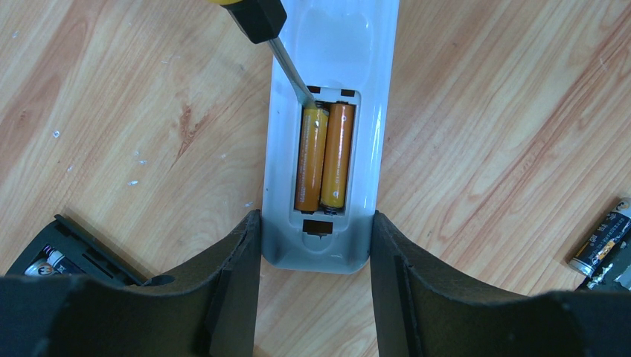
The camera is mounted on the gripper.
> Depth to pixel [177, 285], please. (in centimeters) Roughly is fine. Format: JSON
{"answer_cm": 7}
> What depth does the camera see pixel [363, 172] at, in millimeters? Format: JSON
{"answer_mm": 130}
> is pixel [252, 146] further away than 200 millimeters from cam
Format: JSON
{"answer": false}
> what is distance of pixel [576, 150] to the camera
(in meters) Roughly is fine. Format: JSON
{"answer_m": 0.15}
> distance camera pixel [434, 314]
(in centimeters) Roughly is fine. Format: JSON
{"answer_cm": 6}
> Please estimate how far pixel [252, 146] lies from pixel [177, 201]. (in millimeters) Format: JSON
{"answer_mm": 45}
